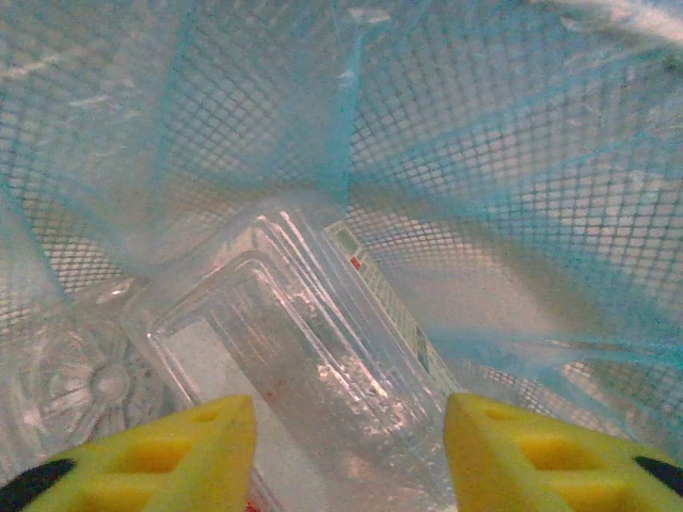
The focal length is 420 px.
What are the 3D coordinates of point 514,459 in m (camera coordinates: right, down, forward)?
(0.026, 0.030, 0.063)

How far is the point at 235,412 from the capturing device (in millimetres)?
80

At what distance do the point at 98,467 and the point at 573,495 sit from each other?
0.07 m

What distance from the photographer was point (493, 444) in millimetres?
68

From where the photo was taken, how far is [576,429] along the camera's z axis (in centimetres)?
7.1

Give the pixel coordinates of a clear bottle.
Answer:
(299,352)

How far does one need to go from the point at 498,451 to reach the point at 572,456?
0.048 feet

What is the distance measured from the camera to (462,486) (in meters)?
0.08

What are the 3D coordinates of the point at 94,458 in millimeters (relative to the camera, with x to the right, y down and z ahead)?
(-39, 31, 64)

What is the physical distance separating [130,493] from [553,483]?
59mm

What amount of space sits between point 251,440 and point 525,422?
0.186 ft

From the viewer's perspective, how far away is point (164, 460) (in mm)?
72

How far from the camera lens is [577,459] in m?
0.07

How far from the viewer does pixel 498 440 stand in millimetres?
68

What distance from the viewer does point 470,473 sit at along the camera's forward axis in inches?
3.05
